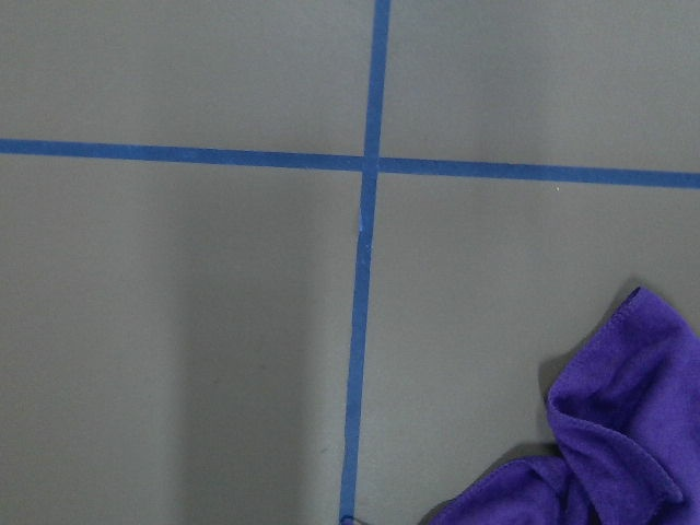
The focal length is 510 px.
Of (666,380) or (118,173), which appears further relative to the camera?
(118,173)

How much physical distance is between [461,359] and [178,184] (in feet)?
0.727

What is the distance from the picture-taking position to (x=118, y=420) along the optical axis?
0.348 metres

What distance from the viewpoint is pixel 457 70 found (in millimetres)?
327

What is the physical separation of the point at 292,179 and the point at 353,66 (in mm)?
84

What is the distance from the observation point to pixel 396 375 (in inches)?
13.30

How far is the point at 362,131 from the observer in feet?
1.088

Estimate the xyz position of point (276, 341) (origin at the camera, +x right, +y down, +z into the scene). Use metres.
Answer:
(-0.051, 0.055, 0.341)

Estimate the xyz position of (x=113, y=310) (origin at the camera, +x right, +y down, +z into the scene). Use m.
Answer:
(-0.162, 0.034, 0.345)

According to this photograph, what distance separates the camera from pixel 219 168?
33.7 centimetres

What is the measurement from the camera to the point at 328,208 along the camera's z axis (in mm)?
335

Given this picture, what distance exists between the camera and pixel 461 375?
336 millimetres

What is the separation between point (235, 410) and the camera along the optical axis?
34.4cm

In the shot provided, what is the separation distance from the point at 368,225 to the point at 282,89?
0.348 ft

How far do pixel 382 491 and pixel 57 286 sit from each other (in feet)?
0.859

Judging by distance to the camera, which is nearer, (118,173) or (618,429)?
(618,429)

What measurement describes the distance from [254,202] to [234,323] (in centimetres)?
8.2

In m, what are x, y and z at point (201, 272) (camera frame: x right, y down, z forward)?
(-0.101, 0.008, 0.341)

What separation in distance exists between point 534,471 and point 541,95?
0.799 ft

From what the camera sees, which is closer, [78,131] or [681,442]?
[681,442]

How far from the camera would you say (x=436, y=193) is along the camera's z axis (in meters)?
0.331
